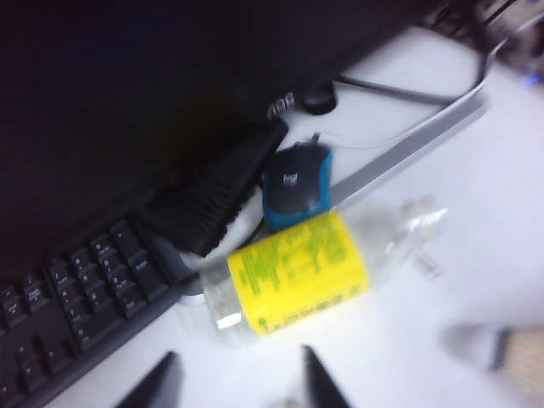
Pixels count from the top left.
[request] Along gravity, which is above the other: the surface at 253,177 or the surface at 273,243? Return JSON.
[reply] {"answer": "surface at 273,243"}
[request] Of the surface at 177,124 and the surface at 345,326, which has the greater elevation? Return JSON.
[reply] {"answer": "surface at 177,124"}
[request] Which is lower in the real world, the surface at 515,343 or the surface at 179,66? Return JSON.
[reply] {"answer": "surface at 515,343"}
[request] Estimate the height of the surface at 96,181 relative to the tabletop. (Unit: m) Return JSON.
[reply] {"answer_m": 0.117}
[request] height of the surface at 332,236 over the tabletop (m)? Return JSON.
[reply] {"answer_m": 0.058}
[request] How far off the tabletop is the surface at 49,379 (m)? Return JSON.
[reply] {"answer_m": 0.025}
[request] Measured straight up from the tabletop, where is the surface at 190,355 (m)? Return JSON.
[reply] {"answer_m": 0.000}
